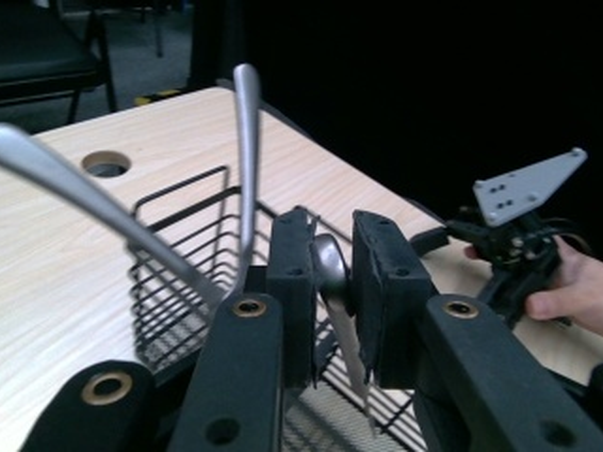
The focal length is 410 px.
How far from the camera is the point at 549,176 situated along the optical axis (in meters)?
0.316

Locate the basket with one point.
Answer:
(185, 251)

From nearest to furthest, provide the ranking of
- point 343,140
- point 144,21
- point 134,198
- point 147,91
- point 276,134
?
point 134,198
point 276,134
point 343,140
point 147,91
point 144,21

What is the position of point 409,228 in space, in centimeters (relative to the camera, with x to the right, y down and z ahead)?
(12.6, 0.3, 47.6)

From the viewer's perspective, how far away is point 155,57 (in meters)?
2.023

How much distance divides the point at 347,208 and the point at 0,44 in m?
1.004

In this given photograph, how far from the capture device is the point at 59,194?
17.6cm

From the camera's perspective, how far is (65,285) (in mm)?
321

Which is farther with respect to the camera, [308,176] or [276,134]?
[276,134]

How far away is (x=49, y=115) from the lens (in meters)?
1.480

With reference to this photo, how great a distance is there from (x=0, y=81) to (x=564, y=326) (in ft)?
3.712

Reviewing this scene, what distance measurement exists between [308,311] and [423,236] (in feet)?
1.225

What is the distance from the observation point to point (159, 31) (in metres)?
2.063

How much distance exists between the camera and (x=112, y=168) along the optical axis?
43.5 centimetres

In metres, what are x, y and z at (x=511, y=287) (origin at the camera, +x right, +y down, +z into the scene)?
(0.175, 0.051, 0.341)

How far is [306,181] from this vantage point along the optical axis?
49.6 centimetres

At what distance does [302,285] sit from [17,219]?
376mm

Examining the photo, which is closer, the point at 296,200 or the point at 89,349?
the point at 89,349
